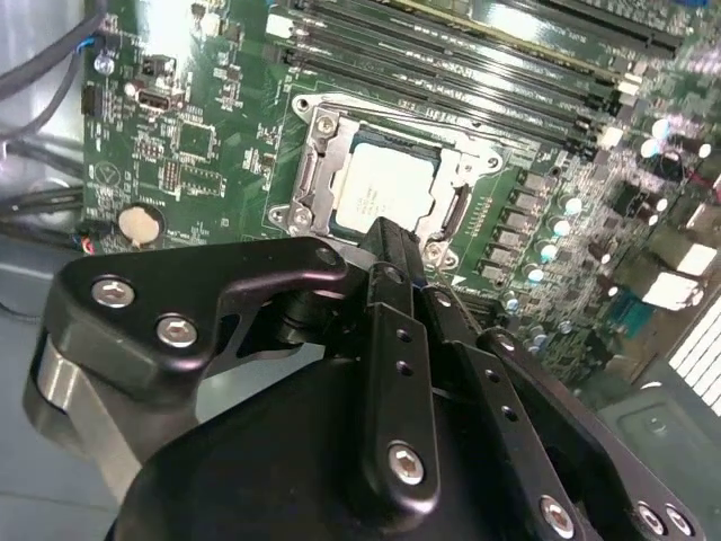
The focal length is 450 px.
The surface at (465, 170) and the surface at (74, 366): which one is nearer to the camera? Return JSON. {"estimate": "surface at (74, 366)"}
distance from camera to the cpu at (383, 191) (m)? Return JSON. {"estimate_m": 0.216}
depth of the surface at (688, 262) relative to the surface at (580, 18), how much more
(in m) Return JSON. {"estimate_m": 0.031}
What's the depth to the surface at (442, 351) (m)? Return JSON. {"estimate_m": 0.105}
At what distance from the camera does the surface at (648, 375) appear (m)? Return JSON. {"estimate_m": 0.238}
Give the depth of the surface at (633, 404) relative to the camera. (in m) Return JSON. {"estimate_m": 0.223}
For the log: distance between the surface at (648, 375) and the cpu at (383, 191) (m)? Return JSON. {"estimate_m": 0.174}
